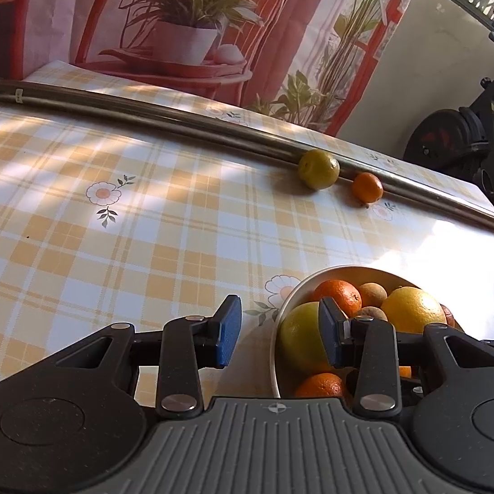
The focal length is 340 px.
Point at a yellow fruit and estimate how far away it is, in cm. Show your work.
Location: (318, 169)
Opposite edges: (304, 154), (333, 183)
Apparent size = √((333 − 304)² + (183 − 154)²) = 41 px
Physical size ≈ 4.7 cm
Distance = focal length × physical size / apparent size = 340 × 4.7 / 41 = 39.0 cm
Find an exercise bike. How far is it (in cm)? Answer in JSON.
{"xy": [455, 143], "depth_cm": 123.4}
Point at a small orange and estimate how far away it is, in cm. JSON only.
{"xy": [320, 385], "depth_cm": 17.4}
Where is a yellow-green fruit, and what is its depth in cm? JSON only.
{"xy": [300, 343], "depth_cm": 18.8}
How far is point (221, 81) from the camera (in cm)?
72.3
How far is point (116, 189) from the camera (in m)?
0.274
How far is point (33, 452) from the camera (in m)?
0.037
